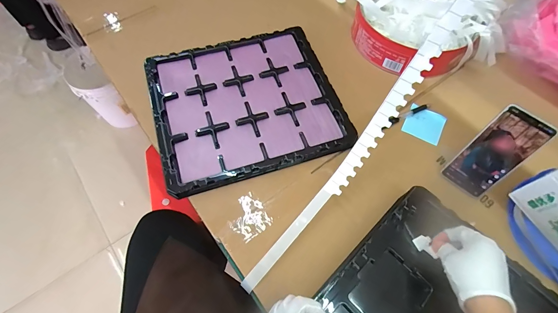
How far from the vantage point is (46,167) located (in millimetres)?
1354

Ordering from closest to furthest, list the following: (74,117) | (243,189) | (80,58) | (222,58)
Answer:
(243,189), (222,58), (80,58), (74,117)

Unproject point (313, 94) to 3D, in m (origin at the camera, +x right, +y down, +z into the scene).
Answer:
(0.073, -0.132, 0.621)

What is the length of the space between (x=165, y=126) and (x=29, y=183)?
1233 mm

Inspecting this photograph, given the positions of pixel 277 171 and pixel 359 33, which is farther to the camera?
pixel 359 33

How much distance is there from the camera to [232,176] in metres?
0.532

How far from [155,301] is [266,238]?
21.0 centimetres

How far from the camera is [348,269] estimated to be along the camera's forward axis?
41.9cm

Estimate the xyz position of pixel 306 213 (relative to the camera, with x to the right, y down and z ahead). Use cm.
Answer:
(4.8, 9.8, 49.9)

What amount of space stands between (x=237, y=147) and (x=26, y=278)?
1.421 m

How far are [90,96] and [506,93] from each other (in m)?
1.383

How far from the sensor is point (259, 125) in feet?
1.925

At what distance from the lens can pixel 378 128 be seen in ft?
1.579

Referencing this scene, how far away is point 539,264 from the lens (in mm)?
495

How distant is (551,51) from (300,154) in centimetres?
58.6

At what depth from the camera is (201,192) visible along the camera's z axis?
52.8cm

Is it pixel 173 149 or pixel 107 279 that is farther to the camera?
pixel 107 279

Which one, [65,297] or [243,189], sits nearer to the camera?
[243,189]

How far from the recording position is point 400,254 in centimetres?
43.2

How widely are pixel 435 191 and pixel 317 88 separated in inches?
12.23

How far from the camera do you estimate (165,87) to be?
62.3 cm

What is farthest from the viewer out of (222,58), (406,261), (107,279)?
(107,279)

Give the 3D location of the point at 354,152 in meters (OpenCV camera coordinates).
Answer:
(0.131, -0.007, 0.502)
